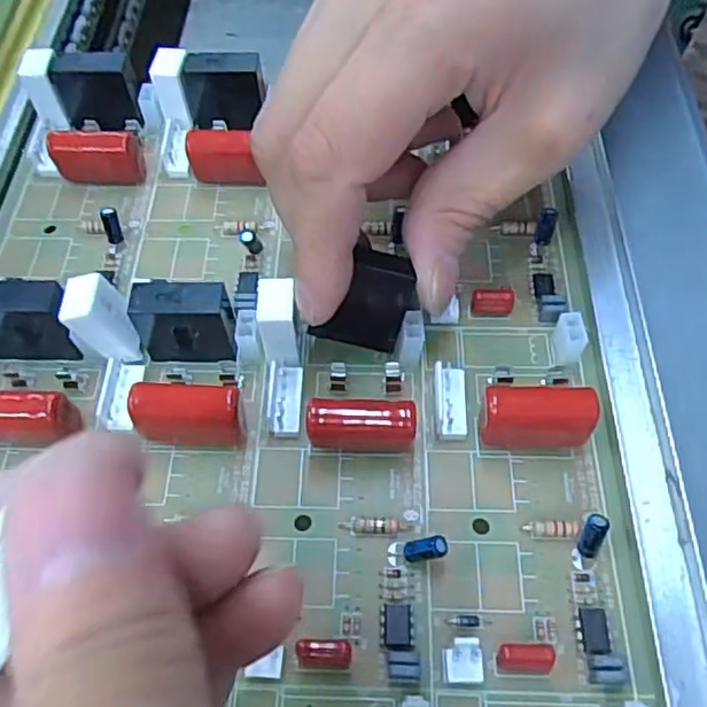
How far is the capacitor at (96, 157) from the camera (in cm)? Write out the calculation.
Opposite edges: (48, 155), (144, 155)
Physical span ≈ 3.2 cm
Apparent span = 144 - 48 = 96 px
Focal length ≈ 690 px
Distance from the camera = focal length × physical span / apparent span = 690 × 3.2 / 96 = 23.0 cm
